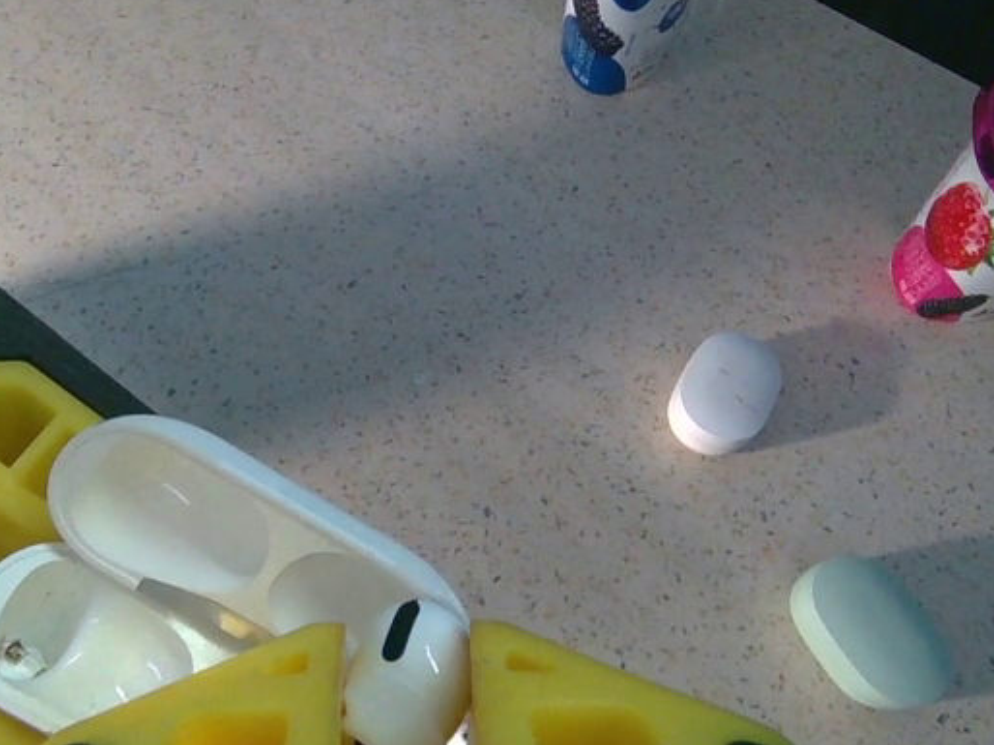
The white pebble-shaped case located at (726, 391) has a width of 0.04 m.
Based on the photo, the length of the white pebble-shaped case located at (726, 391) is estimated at 0.06 m.
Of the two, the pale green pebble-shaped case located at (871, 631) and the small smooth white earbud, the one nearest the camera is the small smooth white earbud.
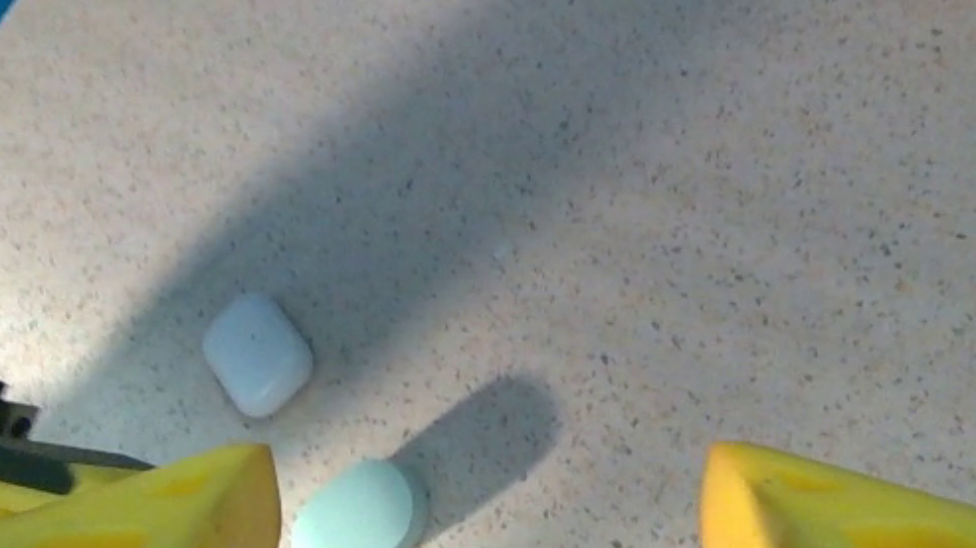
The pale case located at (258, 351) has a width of 0.04 m.
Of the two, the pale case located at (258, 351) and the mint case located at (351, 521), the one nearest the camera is the mint case.
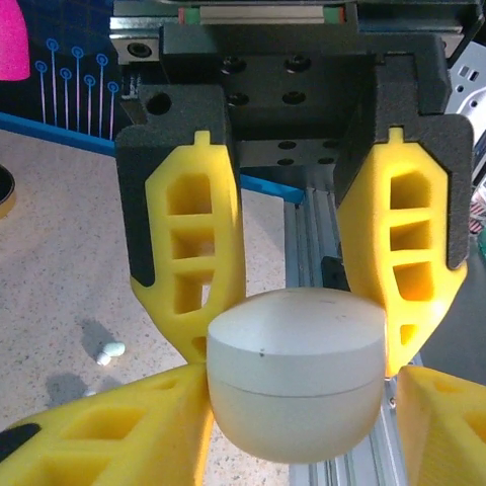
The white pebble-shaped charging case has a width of 0.04 m.
